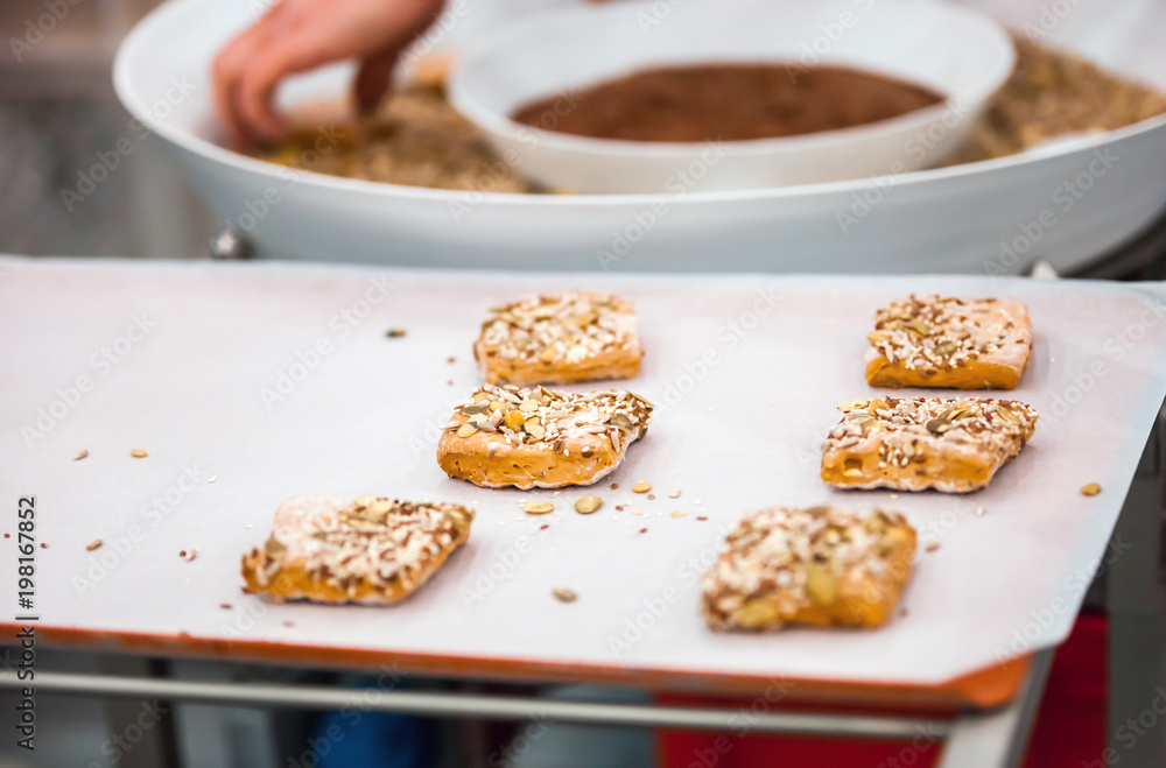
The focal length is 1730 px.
Which lies at a shorter distance from the camera: the spot at pixel (1154, 660) or the spot at pixel (441, 643)?
(A) the spot at pixel (441, 643) (B) the spot at pixel (1154, 660)
Answer: A
Estimate the distance from the camera to the seeded cookie located at (355, 549).
(A) 1103mm (B) 643mm
Answer: B
Range to the spot at pixel (1052, 381)?
(A) 722mm (B) 341mm (C) 496mm (D) 1051mm
Answer: A
Estimate how far from the lens the spot at pixel (1137, 418) is.
(A) 1285mm (B) 688mm
Answer: B
